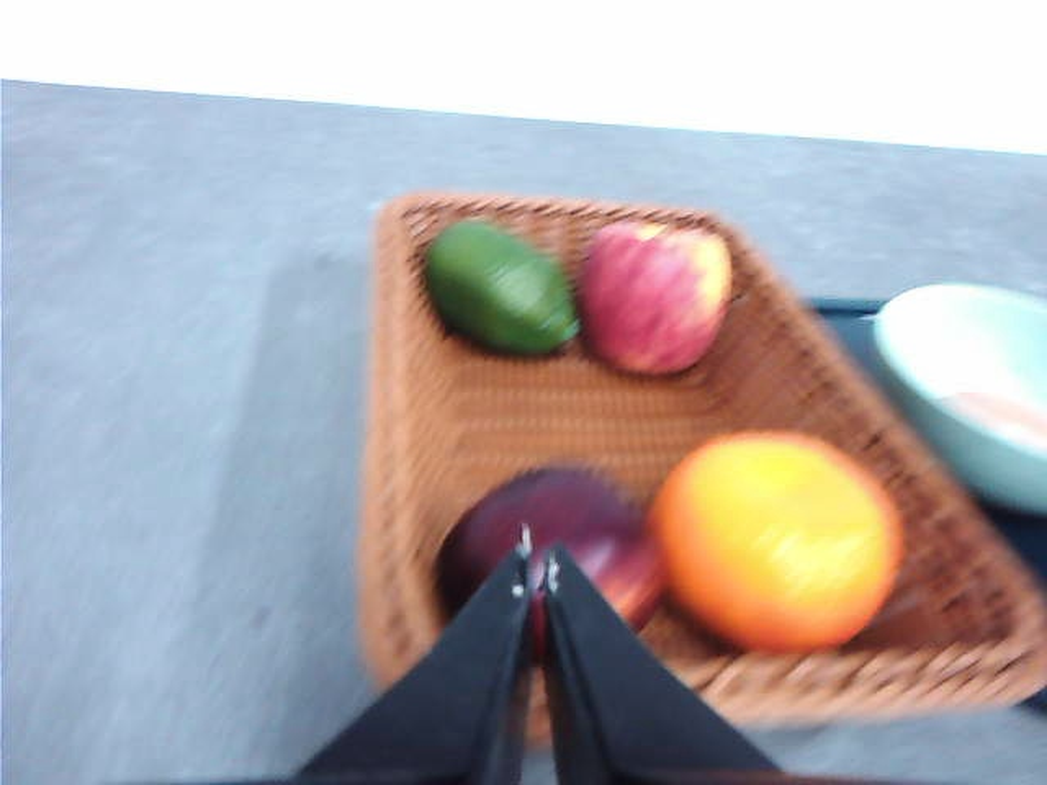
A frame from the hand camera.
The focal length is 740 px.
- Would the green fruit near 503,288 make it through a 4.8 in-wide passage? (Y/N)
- Y
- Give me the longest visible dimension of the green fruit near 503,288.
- Around 8.4 cm long.
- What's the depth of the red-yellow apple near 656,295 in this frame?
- I'd estimate 33.5 cm.
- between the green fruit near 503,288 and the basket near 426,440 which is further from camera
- Probably the green fruit.
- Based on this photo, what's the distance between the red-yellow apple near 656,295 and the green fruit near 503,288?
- 7.1 cm or so.
